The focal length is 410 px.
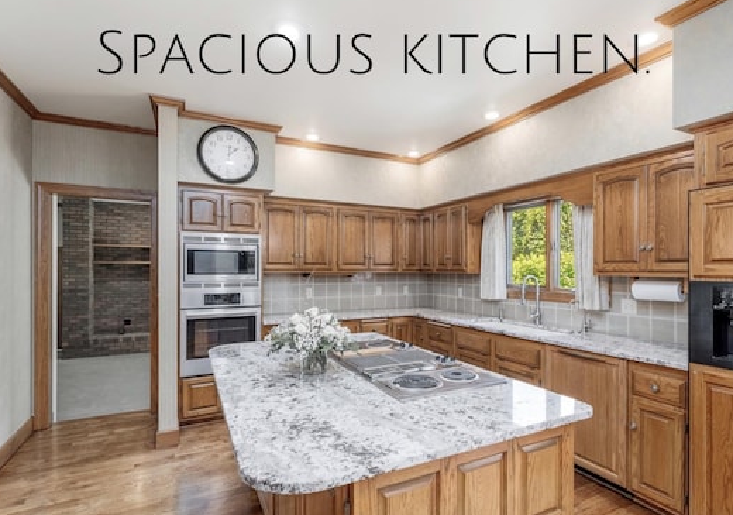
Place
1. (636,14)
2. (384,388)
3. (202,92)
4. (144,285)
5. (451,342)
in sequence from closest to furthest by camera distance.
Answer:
(384,388) → (636,14) → (202,92) → (451,342) → (144,285)

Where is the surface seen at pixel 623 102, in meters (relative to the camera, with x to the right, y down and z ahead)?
(1.71, -1.03, 2.77)

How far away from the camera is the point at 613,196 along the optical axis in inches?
111

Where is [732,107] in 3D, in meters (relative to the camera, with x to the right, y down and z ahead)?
(1.74, -0.71, 1.97)

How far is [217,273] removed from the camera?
145 inches

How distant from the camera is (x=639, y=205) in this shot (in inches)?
105

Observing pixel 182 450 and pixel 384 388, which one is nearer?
pixel 384 388

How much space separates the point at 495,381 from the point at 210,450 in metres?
2.47

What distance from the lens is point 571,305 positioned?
3428 mm

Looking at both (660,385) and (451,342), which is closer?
(660,385)

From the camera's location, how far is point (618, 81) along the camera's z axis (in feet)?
9.23

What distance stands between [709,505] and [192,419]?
365 cm

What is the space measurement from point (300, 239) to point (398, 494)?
11.2ft

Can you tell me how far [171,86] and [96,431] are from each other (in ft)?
9.84

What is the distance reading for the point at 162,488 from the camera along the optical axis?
2.64m

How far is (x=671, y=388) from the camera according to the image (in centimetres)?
220

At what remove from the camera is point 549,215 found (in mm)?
3723

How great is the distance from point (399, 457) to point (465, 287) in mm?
3762

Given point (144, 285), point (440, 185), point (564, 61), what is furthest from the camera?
point (144, 285)

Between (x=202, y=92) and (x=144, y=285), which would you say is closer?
(x=202, y=92)

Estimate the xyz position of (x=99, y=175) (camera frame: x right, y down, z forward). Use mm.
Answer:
(-2520, -763, 3913)

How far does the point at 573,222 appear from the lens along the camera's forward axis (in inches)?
134

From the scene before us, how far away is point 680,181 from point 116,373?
255 inches
